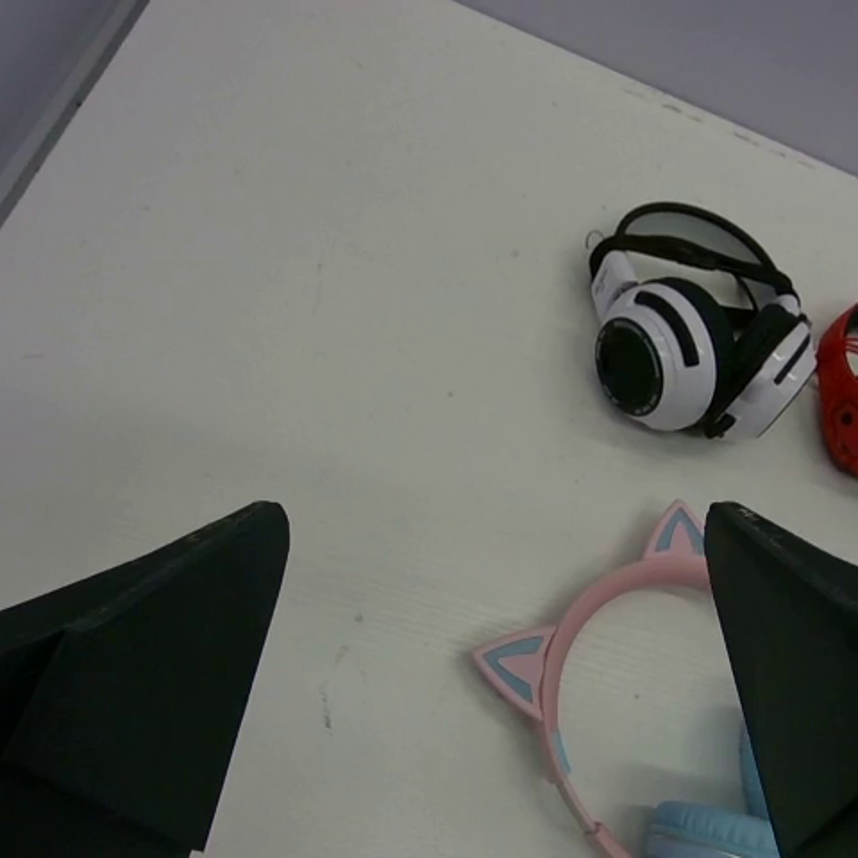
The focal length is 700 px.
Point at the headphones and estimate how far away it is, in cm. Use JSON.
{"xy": [672, 367], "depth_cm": 42.0}
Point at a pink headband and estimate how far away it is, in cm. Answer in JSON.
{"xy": [522, 665], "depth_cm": 40.1}
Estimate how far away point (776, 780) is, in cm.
11.1
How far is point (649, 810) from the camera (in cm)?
40.2
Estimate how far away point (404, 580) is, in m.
0.41
